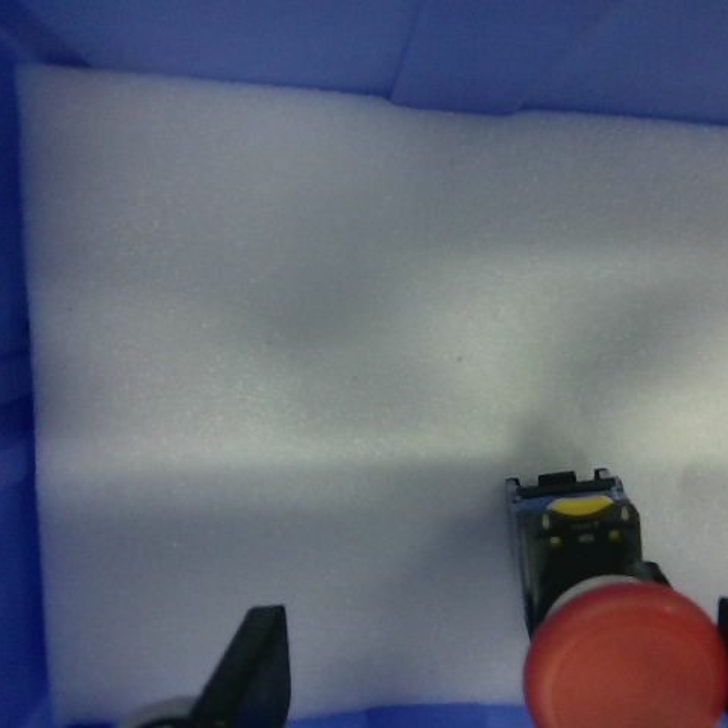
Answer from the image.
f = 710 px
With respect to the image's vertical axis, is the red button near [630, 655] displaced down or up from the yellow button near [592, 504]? down
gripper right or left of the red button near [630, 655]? left
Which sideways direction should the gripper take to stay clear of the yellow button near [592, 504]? left
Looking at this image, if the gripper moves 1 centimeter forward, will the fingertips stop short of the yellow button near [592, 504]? Yes
